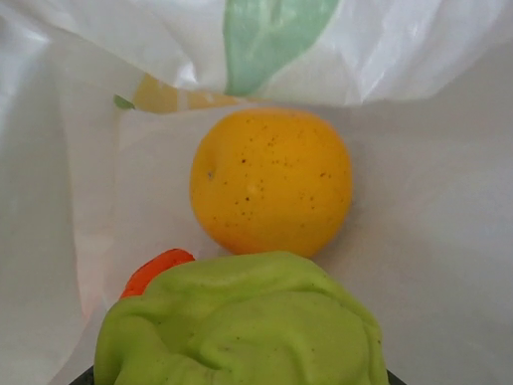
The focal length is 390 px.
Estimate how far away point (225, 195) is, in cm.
16.5
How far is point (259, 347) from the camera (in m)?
0.070
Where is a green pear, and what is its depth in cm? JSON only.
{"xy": [245, 367], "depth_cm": 6.7}
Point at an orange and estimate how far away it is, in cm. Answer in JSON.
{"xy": [271, 181], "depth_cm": 15.5}
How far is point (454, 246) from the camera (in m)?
0.177
